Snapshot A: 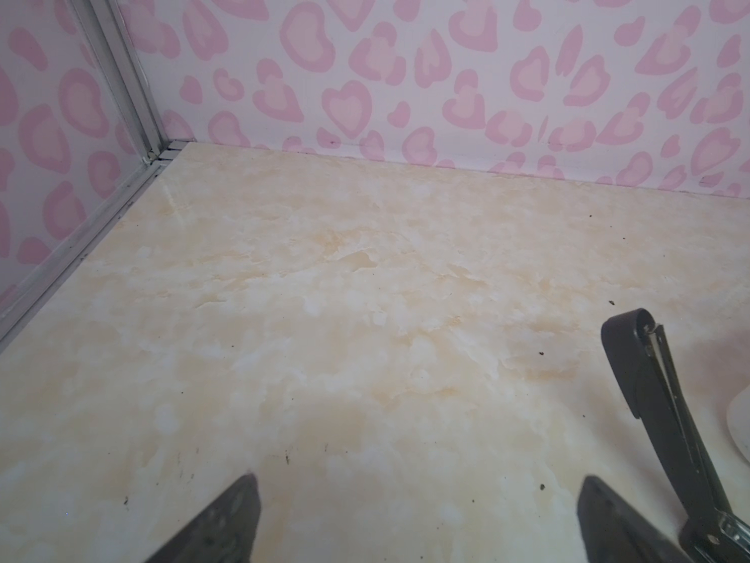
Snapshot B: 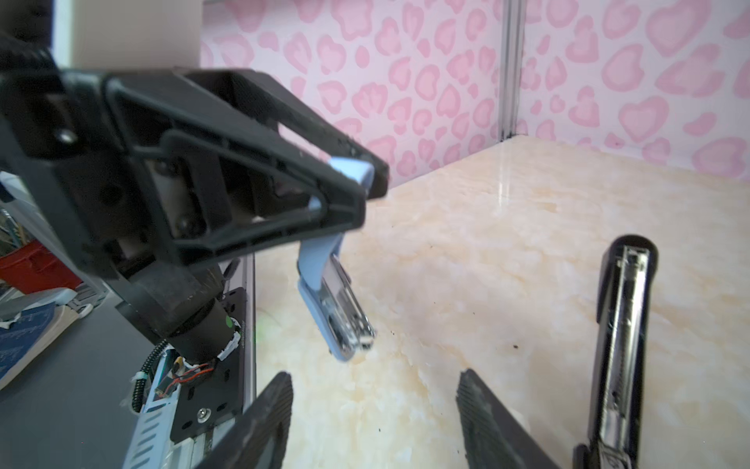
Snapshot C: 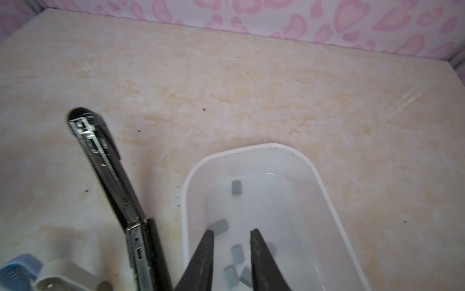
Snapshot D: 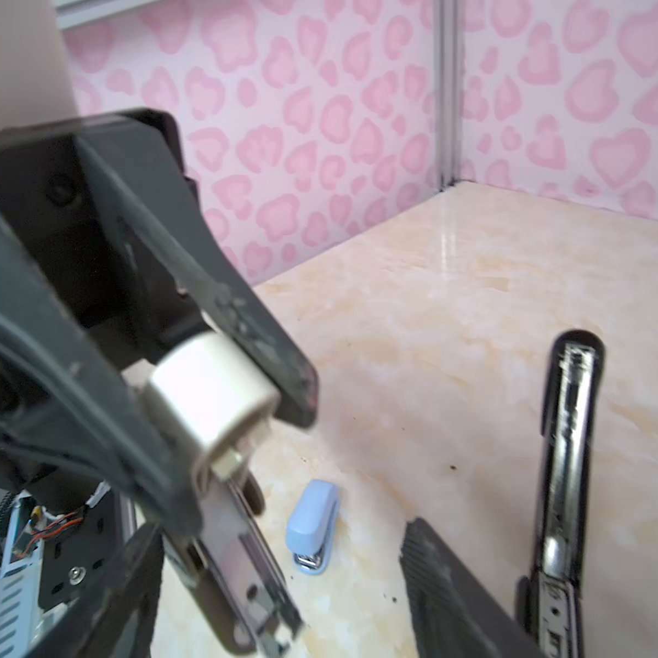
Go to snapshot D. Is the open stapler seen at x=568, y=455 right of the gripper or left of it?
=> It's right for the open stapler seen at x=568, y=455.
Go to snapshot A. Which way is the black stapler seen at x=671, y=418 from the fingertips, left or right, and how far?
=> I'd say 16.0 cm to the right.
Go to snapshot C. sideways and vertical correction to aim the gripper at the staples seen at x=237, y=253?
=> Needs 1.0 cm to the right and 12.2 cm down to point at the staples seen at x=237, y=253.
